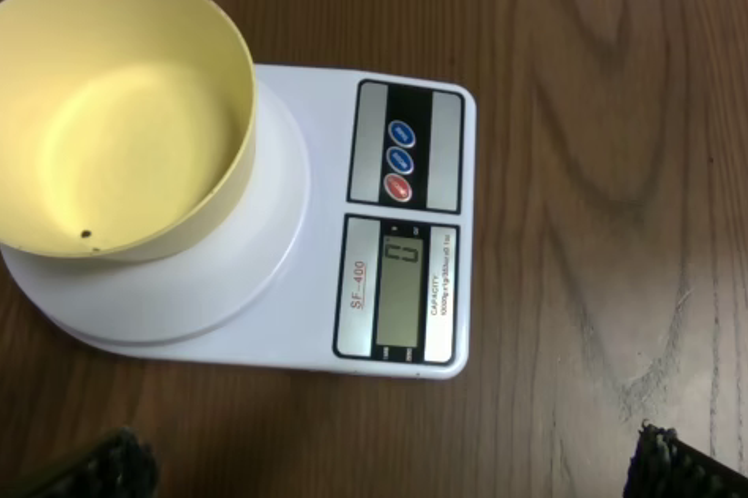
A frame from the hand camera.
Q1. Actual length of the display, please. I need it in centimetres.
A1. approximately 5.1 cm

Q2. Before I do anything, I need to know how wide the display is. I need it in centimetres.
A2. approximately 1.8 cm

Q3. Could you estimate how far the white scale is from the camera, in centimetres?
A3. approximately 23.6 cm

